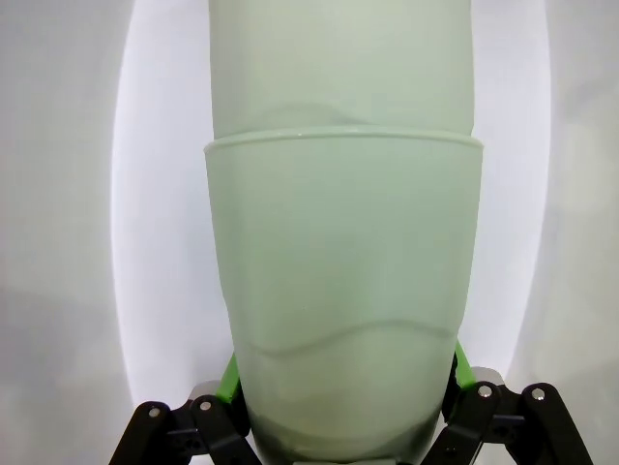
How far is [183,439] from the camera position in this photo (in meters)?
0.086

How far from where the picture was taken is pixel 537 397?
0.080 meters

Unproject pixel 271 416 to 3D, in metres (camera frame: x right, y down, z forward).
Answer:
(-0.011, 0.049, 0.089)

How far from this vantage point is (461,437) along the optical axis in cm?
7.3

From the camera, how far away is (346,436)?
0.274ft

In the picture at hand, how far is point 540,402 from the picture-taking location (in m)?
0.078

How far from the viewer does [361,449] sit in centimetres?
8.5

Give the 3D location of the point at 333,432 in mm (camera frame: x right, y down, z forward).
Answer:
(6, 51, 83)

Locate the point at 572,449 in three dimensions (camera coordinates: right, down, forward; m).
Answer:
(0.066, 0.053, 0.059)

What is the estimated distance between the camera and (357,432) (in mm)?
83

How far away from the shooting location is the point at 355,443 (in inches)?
3.32

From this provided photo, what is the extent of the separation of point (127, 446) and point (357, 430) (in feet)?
0.204

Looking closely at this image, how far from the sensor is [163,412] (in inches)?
3.47
